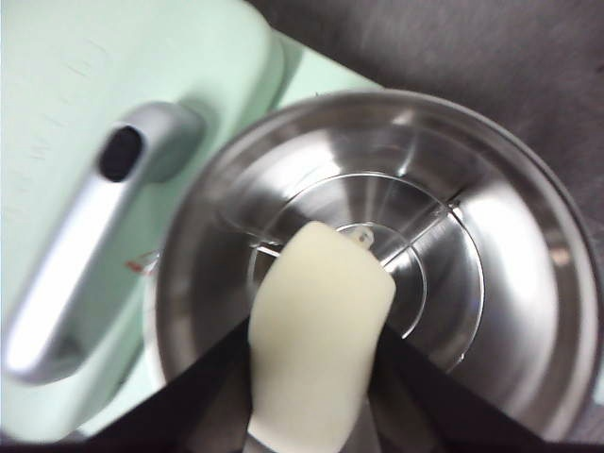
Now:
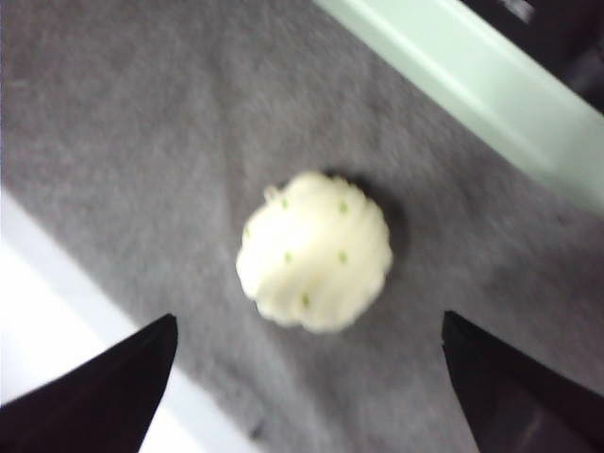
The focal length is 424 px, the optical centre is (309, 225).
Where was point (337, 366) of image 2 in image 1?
out of view
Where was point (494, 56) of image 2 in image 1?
out of view
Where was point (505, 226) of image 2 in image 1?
out of view
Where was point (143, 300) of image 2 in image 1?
out of view
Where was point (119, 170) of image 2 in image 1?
out of view
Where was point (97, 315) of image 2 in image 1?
out of view
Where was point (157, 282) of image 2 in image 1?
out of view
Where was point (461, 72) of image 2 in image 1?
out of view
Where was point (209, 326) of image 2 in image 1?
out of view
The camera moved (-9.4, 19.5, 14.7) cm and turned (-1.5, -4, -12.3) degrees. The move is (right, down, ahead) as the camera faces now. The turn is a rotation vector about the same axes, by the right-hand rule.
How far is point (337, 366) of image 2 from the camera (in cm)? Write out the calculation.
Match in image 1: out of view, so can't triangulate
Estimated depth ≈ 17.1 cm
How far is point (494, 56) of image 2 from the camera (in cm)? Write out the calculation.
Match in image 1: out of view, so can't triangulate
Estimated depth ≈ 10.6 cm
